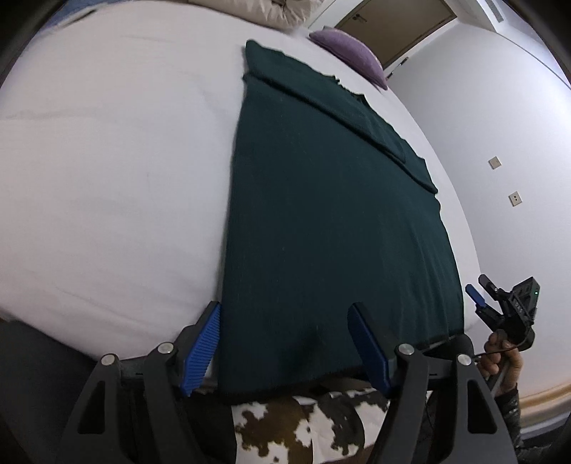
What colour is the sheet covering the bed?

The sheet on the bed is white.

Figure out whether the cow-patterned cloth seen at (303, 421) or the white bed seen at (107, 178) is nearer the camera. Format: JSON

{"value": "white bed"}

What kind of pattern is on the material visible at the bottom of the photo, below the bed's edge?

Dark cow-like patches on a pale background

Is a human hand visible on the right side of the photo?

Yes, a hand can be seen on the right side, holding a black device.

